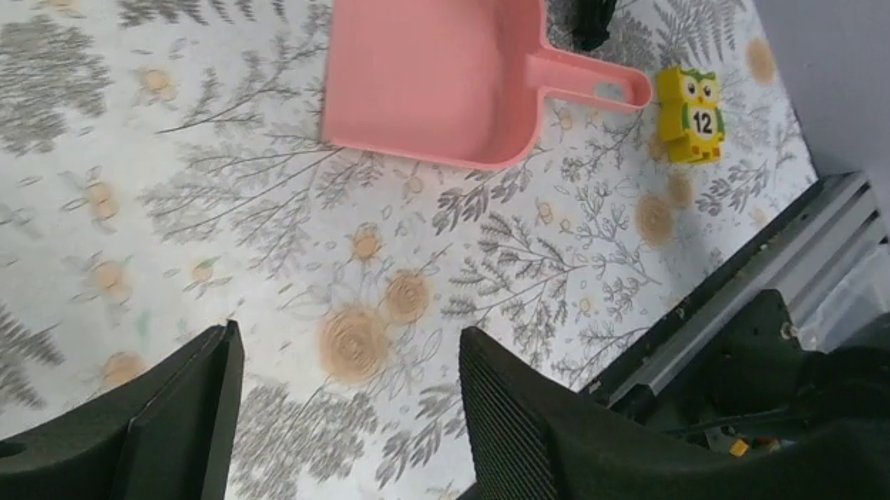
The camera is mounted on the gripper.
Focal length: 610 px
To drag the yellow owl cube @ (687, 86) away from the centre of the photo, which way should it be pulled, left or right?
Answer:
Right
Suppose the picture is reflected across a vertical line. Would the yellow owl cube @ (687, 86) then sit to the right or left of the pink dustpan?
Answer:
Left
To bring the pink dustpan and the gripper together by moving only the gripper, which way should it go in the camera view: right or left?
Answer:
Right
